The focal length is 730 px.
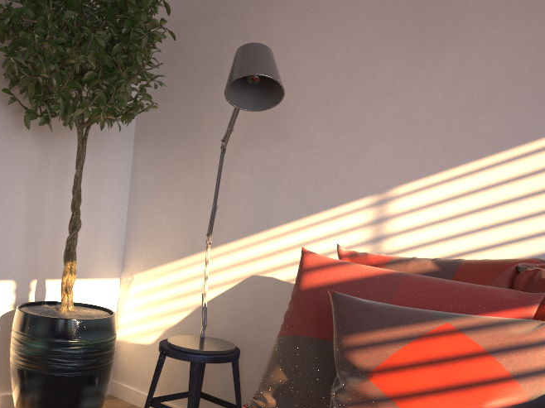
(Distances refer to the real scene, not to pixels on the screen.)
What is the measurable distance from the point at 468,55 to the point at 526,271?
0.82m

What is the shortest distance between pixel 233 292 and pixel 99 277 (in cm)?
81

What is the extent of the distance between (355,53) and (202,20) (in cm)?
90

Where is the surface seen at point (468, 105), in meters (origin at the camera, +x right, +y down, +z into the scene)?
(0.67, -0.33, 2.57)

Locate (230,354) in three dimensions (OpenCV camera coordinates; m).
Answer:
(-0.17, 0.60, 2.87)

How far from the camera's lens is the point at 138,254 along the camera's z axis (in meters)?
3.68

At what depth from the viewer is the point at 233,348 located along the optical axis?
292 centimetres

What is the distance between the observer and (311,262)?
2282 millimetres

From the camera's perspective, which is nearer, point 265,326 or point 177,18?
point 265,326

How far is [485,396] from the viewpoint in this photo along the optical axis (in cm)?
167

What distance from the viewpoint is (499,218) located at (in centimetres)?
247

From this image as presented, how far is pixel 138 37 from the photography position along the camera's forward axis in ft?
9.60

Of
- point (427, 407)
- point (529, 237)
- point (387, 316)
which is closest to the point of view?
point (427, 407)

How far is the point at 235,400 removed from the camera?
3187 mm

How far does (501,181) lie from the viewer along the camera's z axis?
2.47 m

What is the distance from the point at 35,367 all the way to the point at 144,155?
4.08 ft

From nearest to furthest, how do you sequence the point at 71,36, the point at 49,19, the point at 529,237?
the point at 529,237
the point at 49,19
the point at 71,36

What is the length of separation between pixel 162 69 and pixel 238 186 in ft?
2.59

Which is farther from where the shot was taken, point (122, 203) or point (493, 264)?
point (122, 203)

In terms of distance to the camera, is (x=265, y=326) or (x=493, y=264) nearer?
(x=493, y=264)

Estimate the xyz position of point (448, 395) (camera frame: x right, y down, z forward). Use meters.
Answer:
(0.41, 0.44, 1.68)

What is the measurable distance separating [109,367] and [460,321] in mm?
1717

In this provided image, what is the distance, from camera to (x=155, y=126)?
3.65 metres
